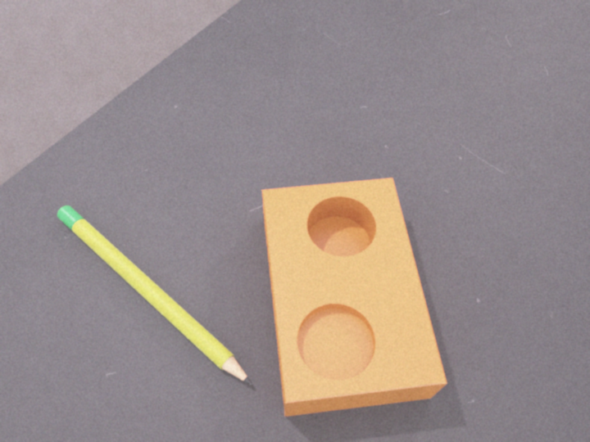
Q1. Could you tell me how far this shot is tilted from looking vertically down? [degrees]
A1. 31

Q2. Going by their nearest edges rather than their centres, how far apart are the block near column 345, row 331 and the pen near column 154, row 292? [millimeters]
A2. 13

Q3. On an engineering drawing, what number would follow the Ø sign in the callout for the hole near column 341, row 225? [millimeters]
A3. 33

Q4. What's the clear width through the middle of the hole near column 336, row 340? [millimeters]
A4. 33

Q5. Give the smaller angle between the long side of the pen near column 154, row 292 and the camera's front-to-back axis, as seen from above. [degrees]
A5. 50

